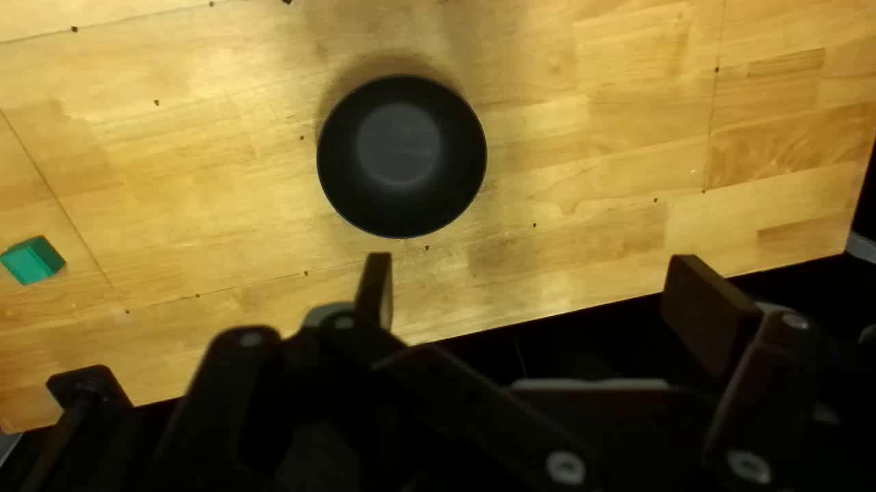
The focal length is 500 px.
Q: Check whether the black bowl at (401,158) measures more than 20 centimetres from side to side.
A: no
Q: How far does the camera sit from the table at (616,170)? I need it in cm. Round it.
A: 59 centimetres or so.
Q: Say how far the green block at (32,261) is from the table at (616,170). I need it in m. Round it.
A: Looks like 0.65 metres.
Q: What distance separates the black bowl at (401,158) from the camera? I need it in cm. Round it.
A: That's 54 centimetres.
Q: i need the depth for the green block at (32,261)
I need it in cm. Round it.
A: The camera is 53 centimetres from the green block at (32,261).
